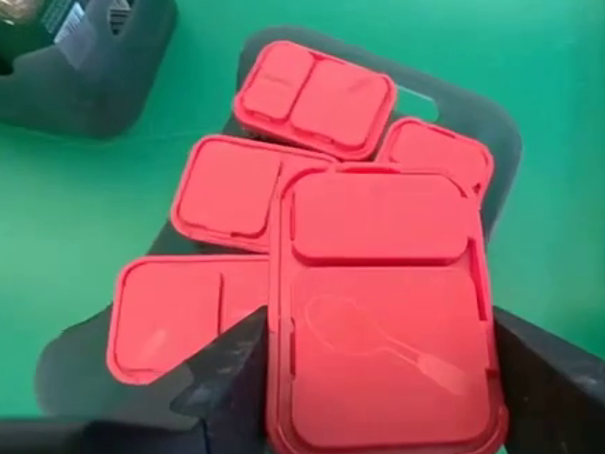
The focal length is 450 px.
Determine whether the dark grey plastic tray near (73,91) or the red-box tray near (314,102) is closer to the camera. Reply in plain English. Between the dark grey plastic tray near (73,91) and the red-box tray near (314,102), the lens is nearest to the red-box tray.
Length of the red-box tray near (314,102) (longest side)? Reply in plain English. The physical length of the red-box tray near (314,102) comes to roughly 6.5 cm.
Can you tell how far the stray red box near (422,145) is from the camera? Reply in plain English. The range from the camera to the stray red box near (422,145) is 19.4 cm.
